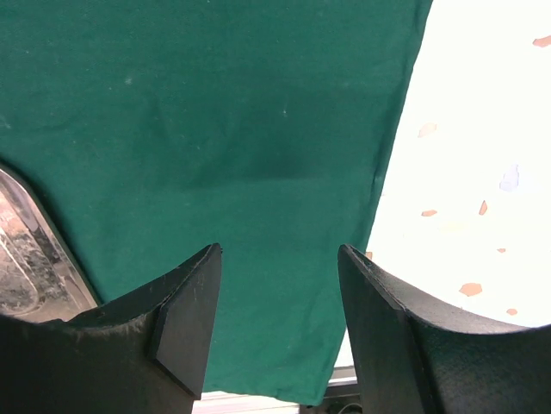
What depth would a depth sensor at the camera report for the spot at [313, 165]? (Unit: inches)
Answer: 7.2 inches from the camera.
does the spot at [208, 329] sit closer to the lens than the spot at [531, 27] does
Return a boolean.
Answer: True
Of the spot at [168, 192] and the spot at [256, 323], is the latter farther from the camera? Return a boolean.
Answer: True
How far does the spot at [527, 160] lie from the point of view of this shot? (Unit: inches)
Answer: I'd estimate 7.8 inches.
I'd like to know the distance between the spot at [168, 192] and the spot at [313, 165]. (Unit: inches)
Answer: Around 3.2 inches, point to point.
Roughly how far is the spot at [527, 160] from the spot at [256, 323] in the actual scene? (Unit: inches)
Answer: Straight line: 8.3 inches.
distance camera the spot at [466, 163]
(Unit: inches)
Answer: Maybe 7.7 inches.
